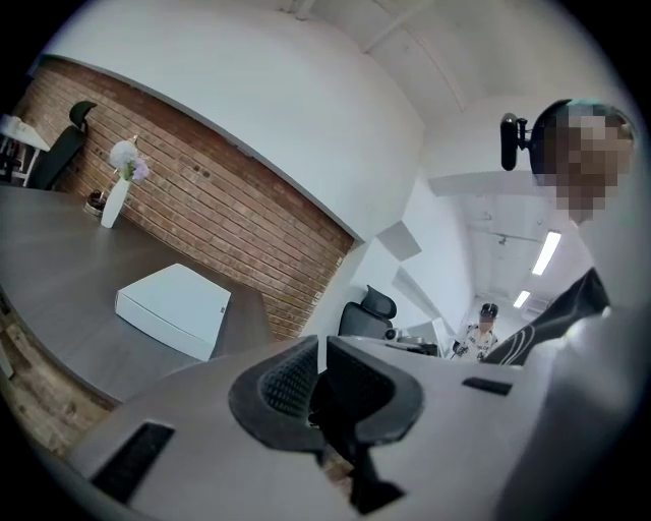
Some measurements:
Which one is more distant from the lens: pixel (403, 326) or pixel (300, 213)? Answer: pixel (403, 326)
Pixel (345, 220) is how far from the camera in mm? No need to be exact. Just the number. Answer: 1002
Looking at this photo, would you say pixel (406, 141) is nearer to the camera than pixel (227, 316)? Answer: No.
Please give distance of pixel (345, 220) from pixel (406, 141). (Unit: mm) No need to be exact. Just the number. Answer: 1132
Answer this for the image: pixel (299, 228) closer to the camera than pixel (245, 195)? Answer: No.
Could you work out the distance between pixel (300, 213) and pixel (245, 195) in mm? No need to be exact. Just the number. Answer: 363
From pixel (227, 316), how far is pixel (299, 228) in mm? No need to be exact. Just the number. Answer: 696
